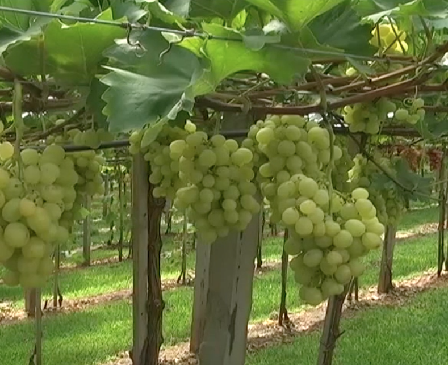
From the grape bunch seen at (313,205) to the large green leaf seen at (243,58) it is 0.27 meters.
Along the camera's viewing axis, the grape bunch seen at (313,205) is 1.71 meters out.
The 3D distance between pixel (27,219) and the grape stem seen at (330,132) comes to 0.55 meters.
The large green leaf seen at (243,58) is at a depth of 1.62 meters.
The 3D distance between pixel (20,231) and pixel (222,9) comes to 0.49 meters.
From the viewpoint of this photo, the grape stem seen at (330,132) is 1.84 meters away.
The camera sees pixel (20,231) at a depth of 1.60 meters.
